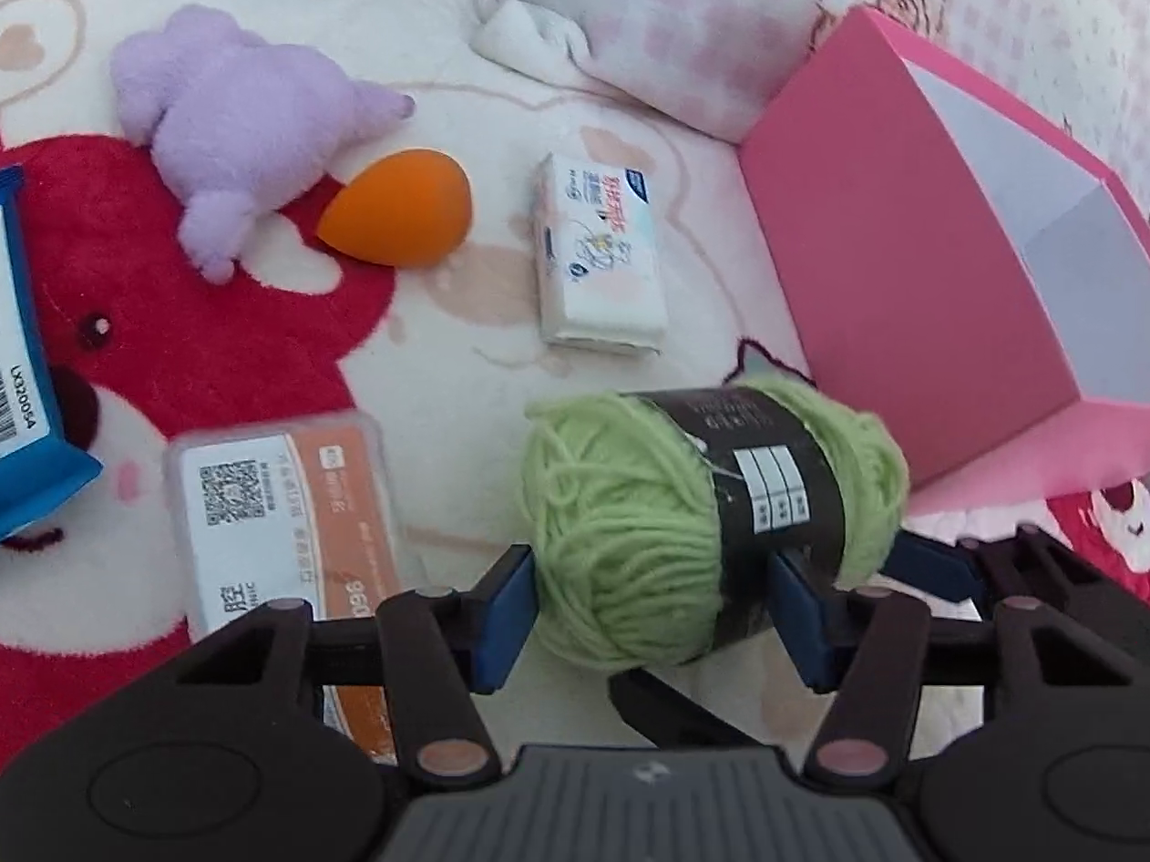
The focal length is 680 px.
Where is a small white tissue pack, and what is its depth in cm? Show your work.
Pixel: (601, 260)
Opposite edges: (535, 257), (657, 250)
Size in pixels = sqrt((657 - 535)^2 + (257 - 250)^2) = 122 px
Real size ≈ 4.7 cm
Distance = focal length * real size / size in pixels = 680 * 4.7 / 122 = 26.2 cm
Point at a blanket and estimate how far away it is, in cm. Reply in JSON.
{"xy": [478, 314], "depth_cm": 23.1}
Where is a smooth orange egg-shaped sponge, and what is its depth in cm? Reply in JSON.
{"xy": [401, 219], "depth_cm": 20.7}
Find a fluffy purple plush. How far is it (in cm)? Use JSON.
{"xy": [241, 114], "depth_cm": 17.4}
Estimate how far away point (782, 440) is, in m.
0.168
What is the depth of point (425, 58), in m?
0.266
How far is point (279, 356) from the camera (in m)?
0.186
